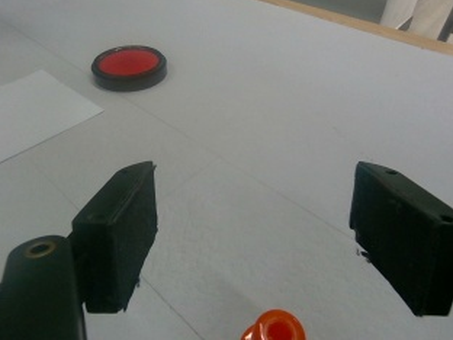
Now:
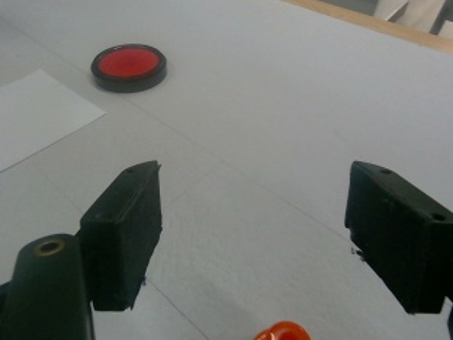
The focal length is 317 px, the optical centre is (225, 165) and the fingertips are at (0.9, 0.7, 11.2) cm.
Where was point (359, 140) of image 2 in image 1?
[361, 138]
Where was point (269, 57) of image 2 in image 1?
[270, 58]
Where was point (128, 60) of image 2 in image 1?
[128, 60]
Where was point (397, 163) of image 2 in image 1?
[400, 162]
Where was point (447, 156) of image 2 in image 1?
out of view
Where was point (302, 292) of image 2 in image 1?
[299, 287]
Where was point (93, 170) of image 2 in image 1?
[88, 165]
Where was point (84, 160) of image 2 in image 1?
[80, 155]
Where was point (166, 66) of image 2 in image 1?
[166, 66]
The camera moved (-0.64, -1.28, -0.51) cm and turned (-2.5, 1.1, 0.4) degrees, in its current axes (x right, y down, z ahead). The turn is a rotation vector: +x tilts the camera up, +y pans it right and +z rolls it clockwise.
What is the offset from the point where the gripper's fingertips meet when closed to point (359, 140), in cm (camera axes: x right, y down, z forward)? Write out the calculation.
In image 1: (361, 138)
Lens distortion: small
With the camera's turn undone = (361, 138) rotated by (2.5, -1.1, -0.4) degrees = (354, 123)
Shift in y = 123 - 140 = -17 px
Pixels from centre = 123 - 165 = -42 px
Depth = (focal length * move down - pixels from centre * move ahead) / shift = (317 * (-1.28) - (-42) * (-0.51)) / (-17) = (-405.76 - 21.42) / (-17) = -427.18 / (-17) = 25.1 cm
Right of the camera = (x - centre x) * depth / focal length = (359 - 225) * 25.1 / 317 = 10.6 cm
Down from the camera = (y - centre y) * depth / focal length = (140 - 165) * 25.1 / 317 = -2.0 cm
Offset = (right, down, depth) - fingertips = (10.6, -2.0, 25.1) - (0.9, 0.7, 11.2) = (9.7, -2.7, 13.9) cm
Between the fingers? no
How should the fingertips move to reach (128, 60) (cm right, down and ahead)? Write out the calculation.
In image 1: (128, 60)
Lens distortion: small
With the camera's turn undone = (128, 60) rotated by (2.5, -1.1, -0.4) degrees = (119, 44)
Shift in y = 44 - 60 = -16 px
Pixels from centre = 44 - 165 = -121 px
Depth = (focal length * move down - pixels from centre * move ahead) / shift = (317 * (-1.28) - (-121) * (-0.51)) / (-16) = (-405.76 - 61.71) / (-16) = -467.47 / (-16) = 29.2 cm
Right of the camera = (x - centre x) * depth / focal length = (128 - 225) * 29.2 / 317 = -8.9 cm
Down from the camera = (y - centre y) * depth / focal length = (60 - 165) * 29.2 / 317 = -9.7 cm
Offset = (right, down, depth) - fingertips = (-8.9, -9.7, 29.2) - (0.9, 0.7, 11.2) = (-9.8, -10.4, 18.0) cm
Between the fingers? no
